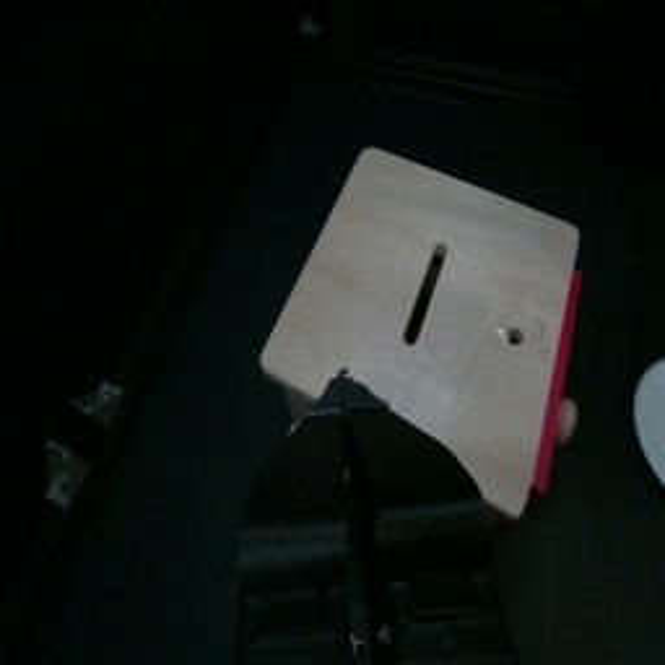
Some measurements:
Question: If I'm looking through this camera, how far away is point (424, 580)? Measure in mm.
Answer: Close to 73 millimetres.

